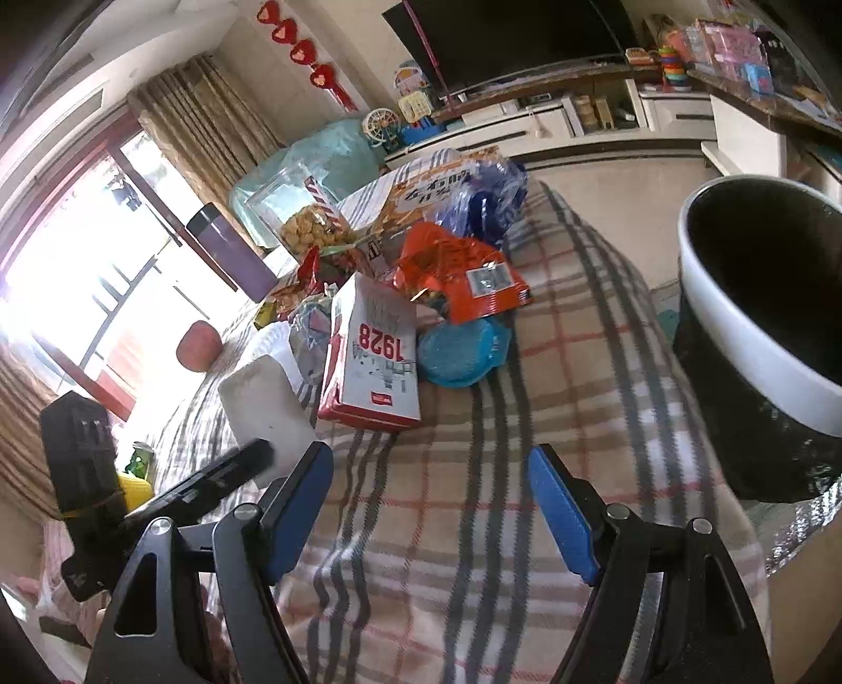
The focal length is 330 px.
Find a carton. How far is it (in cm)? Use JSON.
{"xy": [373, 358], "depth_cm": 16.5}
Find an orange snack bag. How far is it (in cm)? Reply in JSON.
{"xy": [458, 273], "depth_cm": 16.5}
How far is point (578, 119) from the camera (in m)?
1.095
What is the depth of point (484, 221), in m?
0.185
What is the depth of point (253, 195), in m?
0.338
